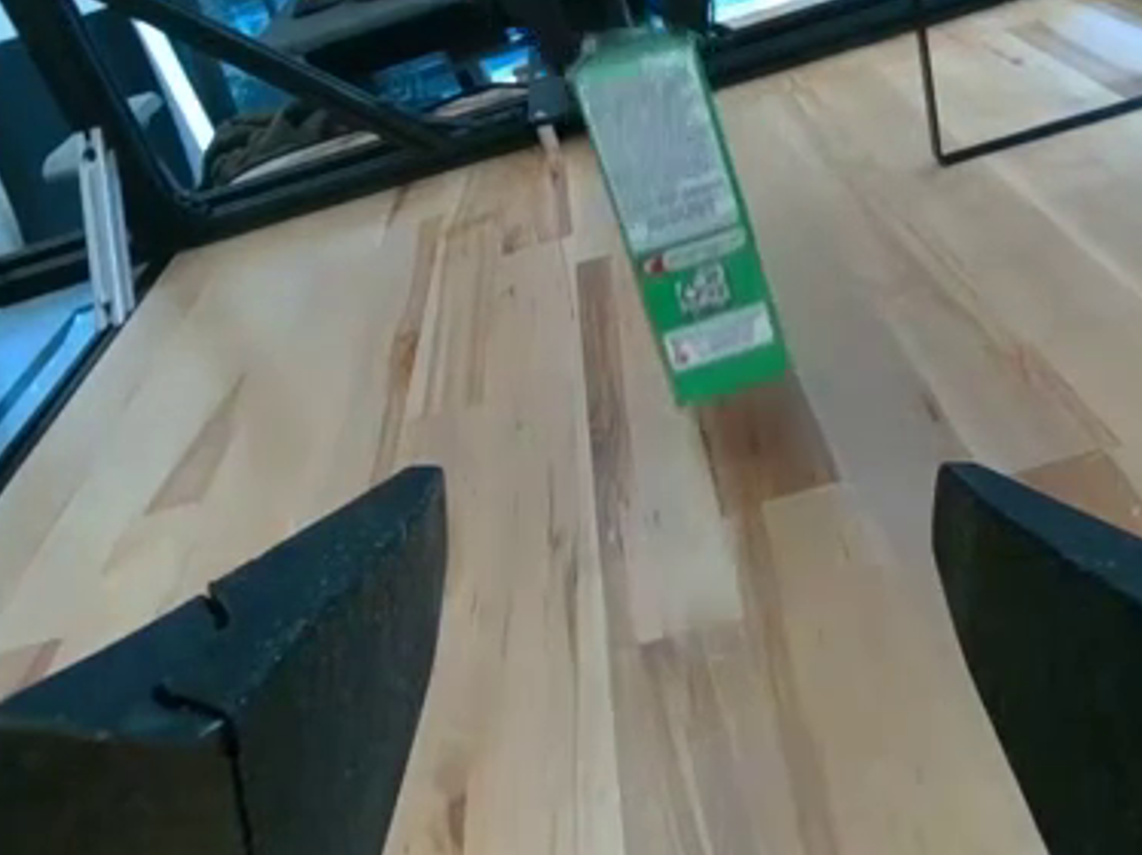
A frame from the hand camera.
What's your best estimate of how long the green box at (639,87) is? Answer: 12.3 cm
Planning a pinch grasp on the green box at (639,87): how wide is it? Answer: 3.8 cm
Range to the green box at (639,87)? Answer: 30.4 cm
